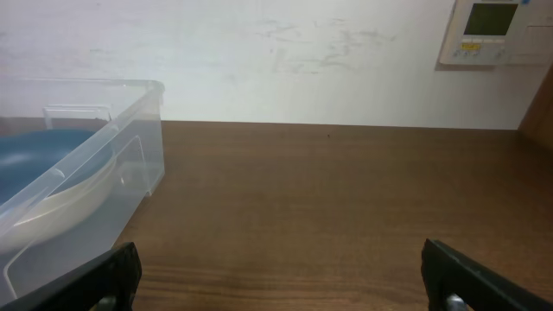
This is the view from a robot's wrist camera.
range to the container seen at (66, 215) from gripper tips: 21.3 cm
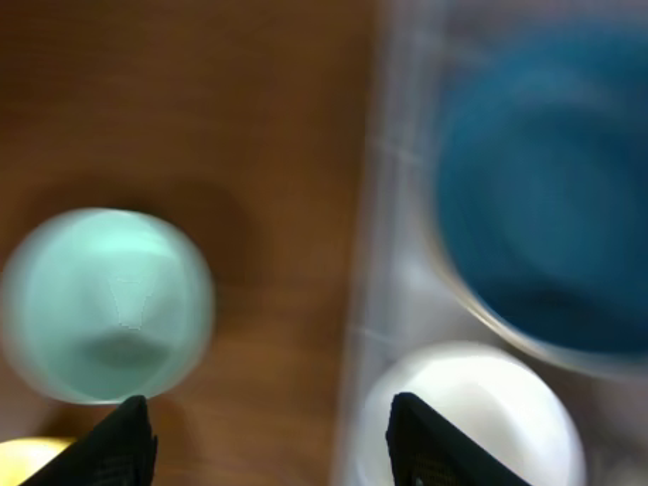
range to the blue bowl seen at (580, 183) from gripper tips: 30.1 cm
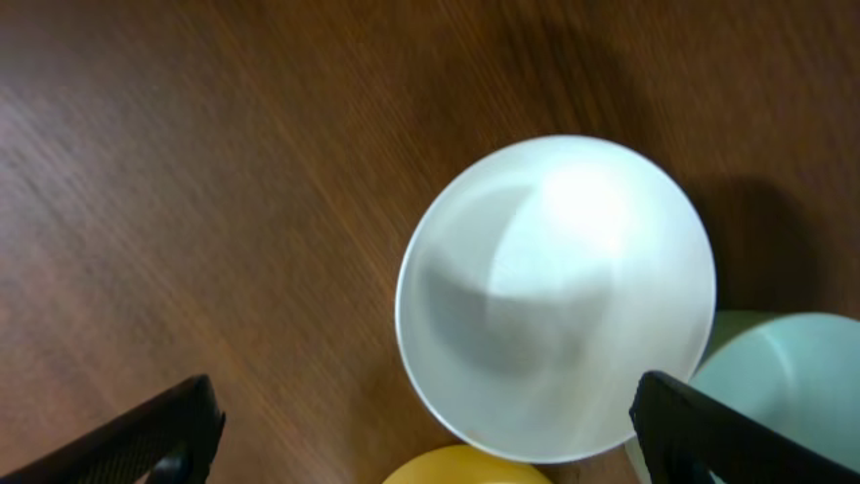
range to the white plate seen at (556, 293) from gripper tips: 11.9 cm
